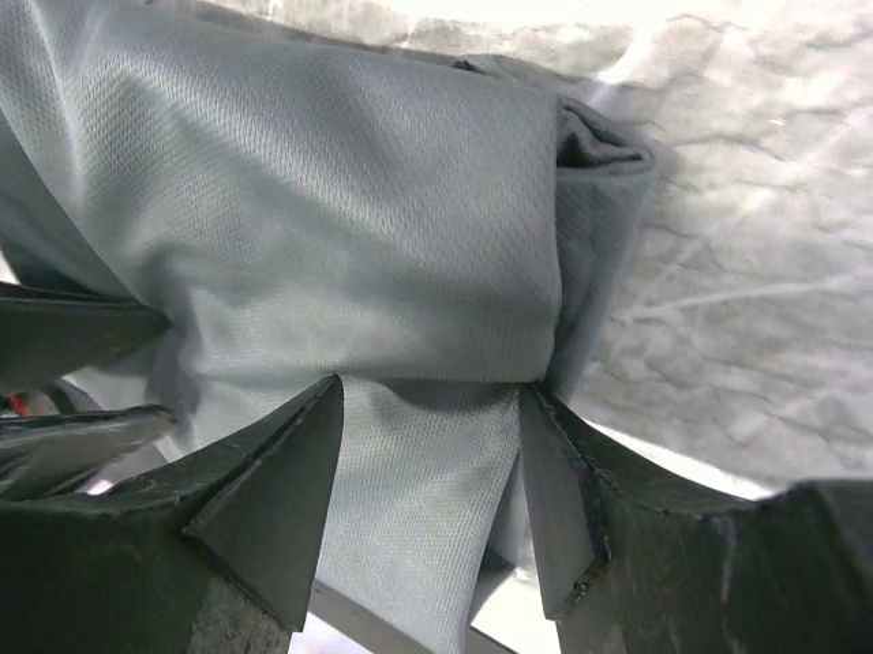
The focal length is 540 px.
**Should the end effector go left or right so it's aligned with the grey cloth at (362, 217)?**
Easy: left.

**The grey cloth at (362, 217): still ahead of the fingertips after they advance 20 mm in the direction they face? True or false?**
false

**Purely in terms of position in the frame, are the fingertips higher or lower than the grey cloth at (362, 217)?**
The fingertips are lower in the frame.

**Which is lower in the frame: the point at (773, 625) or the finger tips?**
The point at (773, 625) is lower in the frame.

